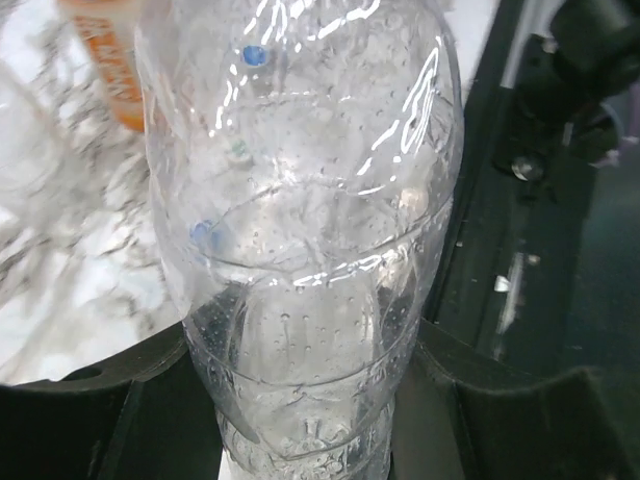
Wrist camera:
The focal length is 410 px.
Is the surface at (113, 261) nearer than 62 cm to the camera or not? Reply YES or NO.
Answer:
YES
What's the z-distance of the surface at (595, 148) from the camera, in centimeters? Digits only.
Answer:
44.8
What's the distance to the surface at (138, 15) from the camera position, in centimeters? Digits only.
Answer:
26.0
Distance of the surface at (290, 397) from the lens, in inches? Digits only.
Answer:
3.1
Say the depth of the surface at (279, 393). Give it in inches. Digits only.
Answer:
3.1
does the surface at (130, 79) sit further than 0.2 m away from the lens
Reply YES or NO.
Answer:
YES
